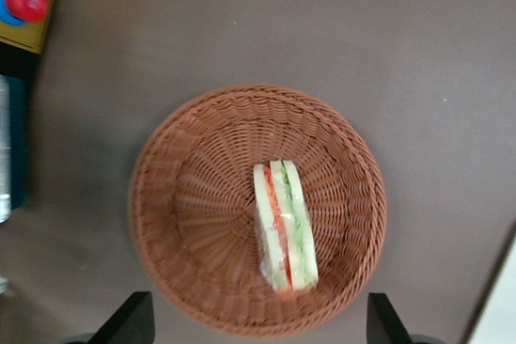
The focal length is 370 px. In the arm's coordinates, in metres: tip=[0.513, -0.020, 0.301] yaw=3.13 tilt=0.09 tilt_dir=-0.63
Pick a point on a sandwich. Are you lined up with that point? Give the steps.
Sandwich: pixel (284, 232)
Going straight down, the gripper lands at: (293, 208)
Gap right in the image ≈ -0.009 m
Gap up in the image ≈ -0.022 m
Image right, in the arm's axes = (cos(yaw), sin(yaw)) = (cos(3.13), sin(3.13)) = (-1.000, 0.012)
Image up, in the arm's axes = (-sin(yaw), cos(yaw)) = (-0.012, -1.000)
Move = gap right × image right + gap up × image up = -0.009 × (-1.000, 0.012) + (-0.022) × (-0.012, -1.000) = (0.009, 0.022) m
Goal = tip + move = (0.513, -0.020) + (0.009, 0.022) = (0.522, 0.002) m
Distance to move = √(0.009² + 0.022²) = 0.024 m
Lined up (within 0.02 m)? 0.024 ≥ 0.02, so no
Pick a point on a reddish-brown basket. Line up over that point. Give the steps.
Reddish-brown basket: pixel (192, 186)
Going straight down, the gripper lands at: (293, 208)
Gap right in the image ≈ -0.130 m
Gap up in the image ≈ 0.014 m
Image right, in the arm's axes = (cos(yaw), sin(yaw)) = (cos(3.13), sin(3.13)) = (-1.000, 0.012)
Image up, in the arm's axes = (-sin(yaw), cos(yaw)) = (-0.012, -1.000)
Move = gap right × image right + gap up × image up = -0.130 × (-1.000, 0.012) + 0.014 × (-0.012, -1.000) = (0.130, -0.016) m
Goal = tip + move = (0.513, -0.020) + (0.130, -0.016) = (0.643, -0.036) m
Distance to move = √(0.130² + (-0.016)²) = 0.131 m
Lined up to begin with (within 0.02 m)? 0.131 ≥ 0.02, so no
